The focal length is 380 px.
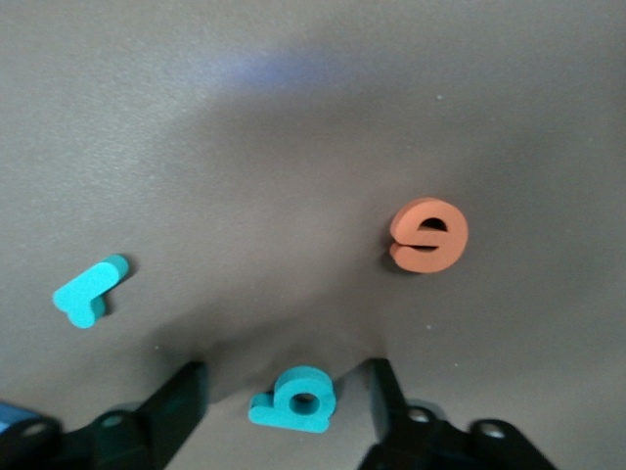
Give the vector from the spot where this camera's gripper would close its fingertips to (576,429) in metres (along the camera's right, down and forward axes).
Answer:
(0.125, 0.025, 0.001)

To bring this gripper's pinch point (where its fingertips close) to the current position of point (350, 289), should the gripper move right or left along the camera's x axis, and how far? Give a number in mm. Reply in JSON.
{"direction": "right", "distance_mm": 24}

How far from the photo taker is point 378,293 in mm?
141

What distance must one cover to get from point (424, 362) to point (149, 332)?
0.108 meters

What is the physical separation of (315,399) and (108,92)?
133 mm

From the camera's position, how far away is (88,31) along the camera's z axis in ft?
0.369

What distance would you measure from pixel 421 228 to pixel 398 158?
25 mm

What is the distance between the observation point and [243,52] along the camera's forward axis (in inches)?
4.57

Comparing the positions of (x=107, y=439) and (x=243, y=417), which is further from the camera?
(x=243, y=417)

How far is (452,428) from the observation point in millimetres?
112

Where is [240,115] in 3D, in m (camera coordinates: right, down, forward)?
(-0.024, -0.039, 0.121)

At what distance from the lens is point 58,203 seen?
126 millimetres

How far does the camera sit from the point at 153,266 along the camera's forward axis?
134 millimetres

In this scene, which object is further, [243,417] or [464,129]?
[243,417]

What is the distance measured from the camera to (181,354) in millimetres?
145

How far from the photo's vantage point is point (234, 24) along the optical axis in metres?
0.114

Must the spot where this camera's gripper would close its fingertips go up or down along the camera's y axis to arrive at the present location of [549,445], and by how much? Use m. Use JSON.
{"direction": "down", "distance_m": 0.033}

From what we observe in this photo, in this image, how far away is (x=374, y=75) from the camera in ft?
0.393

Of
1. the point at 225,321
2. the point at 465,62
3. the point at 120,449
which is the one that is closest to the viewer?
the point at 120,449

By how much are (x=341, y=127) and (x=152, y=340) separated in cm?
10.4

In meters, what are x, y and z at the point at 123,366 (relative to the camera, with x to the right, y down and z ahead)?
(-0.074, 0.050, 0.145)

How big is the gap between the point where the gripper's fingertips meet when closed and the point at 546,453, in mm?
120

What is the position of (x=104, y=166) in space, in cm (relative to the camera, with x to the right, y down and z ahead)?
(-7.0, -2.3, 12.4)

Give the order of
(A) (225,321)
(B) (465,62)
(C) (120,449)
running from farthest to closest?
(A) (225,321) → (B) (465,62) → (C) (120,449)

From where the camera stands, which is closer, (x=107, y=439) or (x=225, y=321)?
(x=107, y=439)

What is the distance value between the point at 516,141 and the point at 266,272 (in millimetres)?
98

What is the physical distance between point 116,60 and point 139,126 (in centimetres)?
2.0
